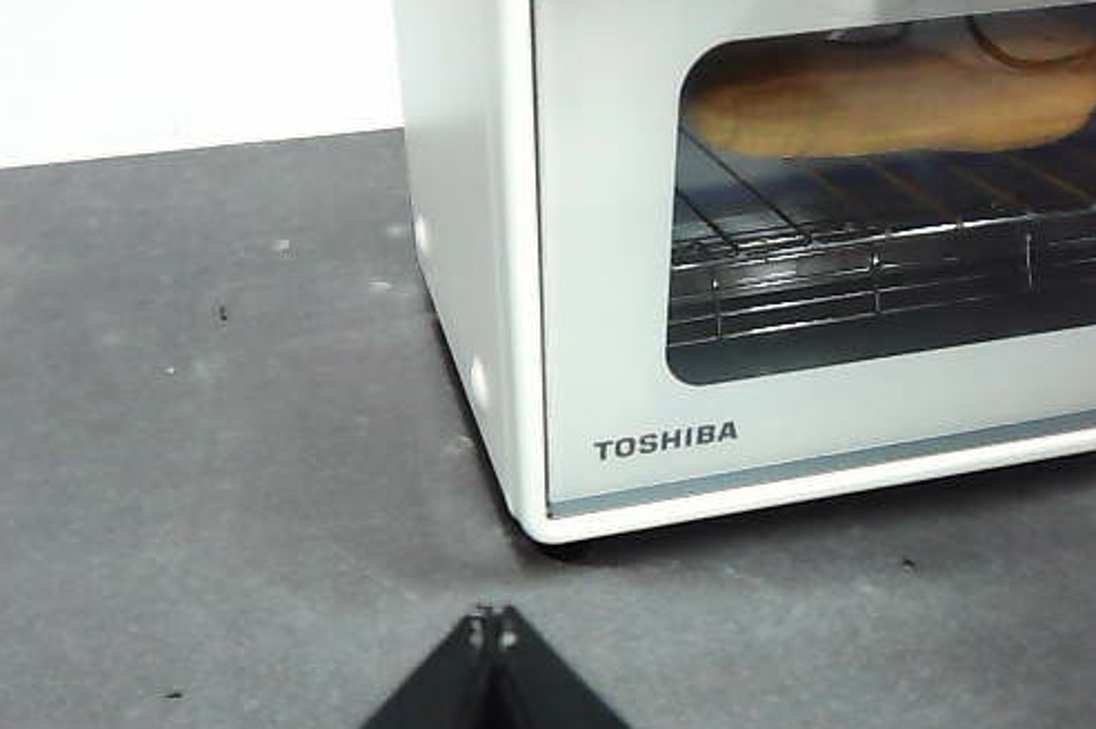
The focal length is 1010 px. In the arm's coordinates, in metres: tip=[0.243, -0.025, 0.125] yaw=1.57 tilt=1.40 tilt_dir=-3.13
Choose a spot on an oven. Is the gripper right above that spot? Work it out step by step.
Oven: pixel (641, 112)
Where the gripper would land: below the picture
Offset right in the picture ≈ 0.034 m
Offset up in the picture ≈ 0.140 m
Picture right, in the arm's axes = (cos(yaw), sin(yaw)) = (cos(1.57), sin(1.57)) = (0.001, 1.000)
Picture up, in the arm's axes = (-sin(yaw), cos(yaw)) = (-1.000, 0.001)
Move = offset right × picture right + offset up × picture up = 0.034 × (0.001, 1.000) + 0.140 × (-1.000, 0.001) = (-0.140, 0.034) m
New position = tip + move = (0.243, -0.025) + (-0.140, 0.034) = (0.103, 0.009) m
Length of the move = √((-0.140)² + 0.034²) = 0.144 m
Lined up (within 0.02 m)? 0.144 ≥ 0.02, so no
